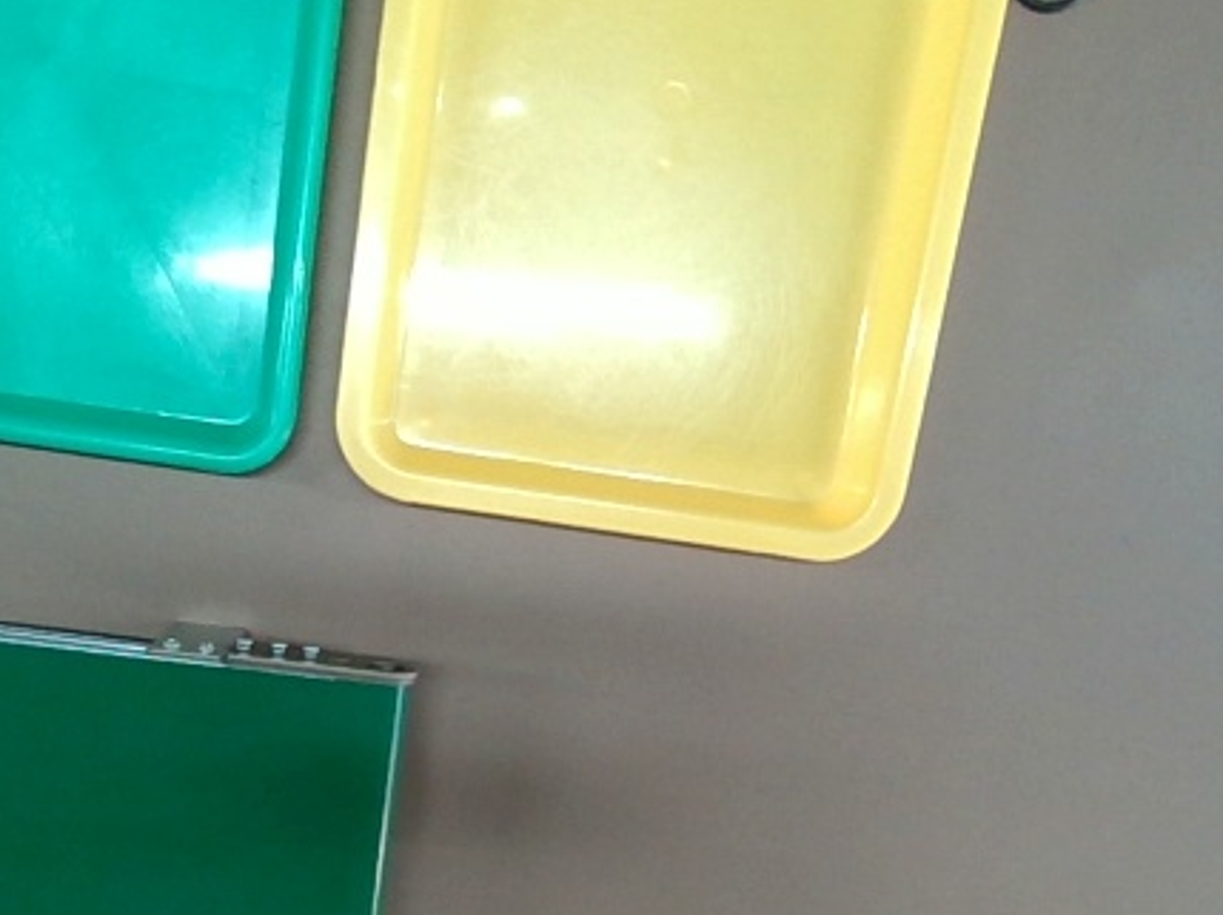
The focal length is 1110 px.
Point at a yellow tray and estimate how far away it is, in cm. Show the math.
Location: (671, 163)
Endpoints: (367, 183), (953, 253)
Apparent span = sqrt((953 - 367)^2 + (253 - 183)^2) = 590 px
Actual span ≈ 26.4 cm
Depth = focal length * actual span / apparent span = 1110 * 26.4 / 590 = 49.7 cm
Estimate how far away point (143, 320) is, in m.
0.51
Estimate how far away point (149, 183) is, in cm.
50.0
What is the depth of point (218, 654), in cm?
47.9
